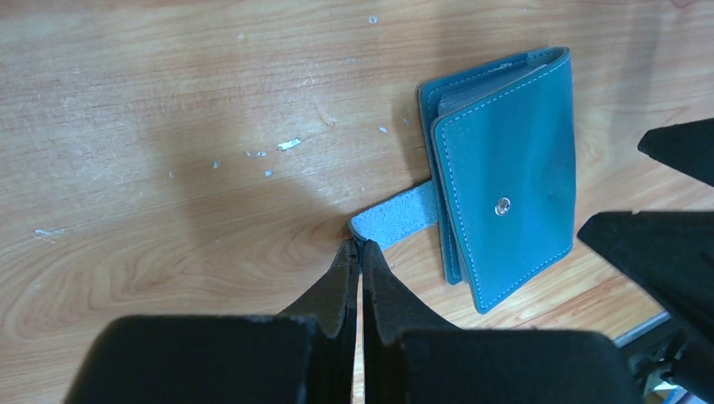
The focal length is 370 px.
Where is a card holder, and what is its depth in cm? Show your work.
Position in the image: (497, 197)
Opposite edges: (444, 266), (558, 47)
Size in pixels = √((558 - 444)² + (266 - 47)²) = 247 px
Physical size ≈ 11.4 cm
Distance = focal length × physical size / size in pixels = 370 × 11.4 / 247 = 17.1 cm
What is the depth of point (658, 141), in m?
0.185
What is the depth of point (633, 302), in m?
0.296
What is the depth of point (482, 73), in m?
0.157
